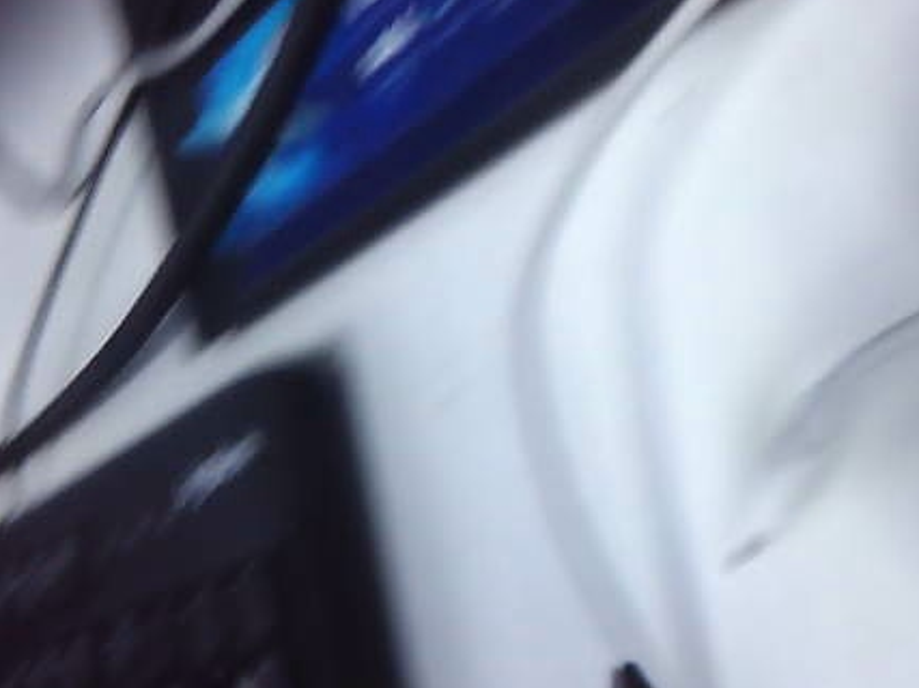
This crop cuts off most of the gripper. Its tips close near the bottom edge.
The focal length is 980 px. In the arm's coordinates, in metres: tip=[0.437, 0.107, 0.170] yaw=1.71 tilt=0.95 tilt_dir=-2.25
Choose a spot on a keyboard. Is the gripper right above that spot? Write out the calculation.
Keyboard: pixel (54, 674)
Spot straight below the gripper: (817, 576)
Offset right in the image ≈ -0.212 m
Offset up in the image ≈ -0.055 m
Image right, in the arm's axes = (cos(yaw), sin(yaw)) = (cos(1.71), sin(1.71)) = (-0.139, 0.990)
Image up, in the arm's axes = (-sin(yaw), cos(yaw)) = (-0.990, -0.139)
Move = offset right × image right + offset up × image up = -0.212 × (-0.139, 0.990) + (-0.055) × (-0.990, -0.139) = (0.084, -0.202) m
New position = tip + move = (0.437, 0.107) + (0.084, -0.202) = (0.521, -0.095) m
Distance to move = √(0.084² + (-0.202)²) = 0.219 m
Lined up (within 0.02 m)? 0.219 ≥ 0.02, so no
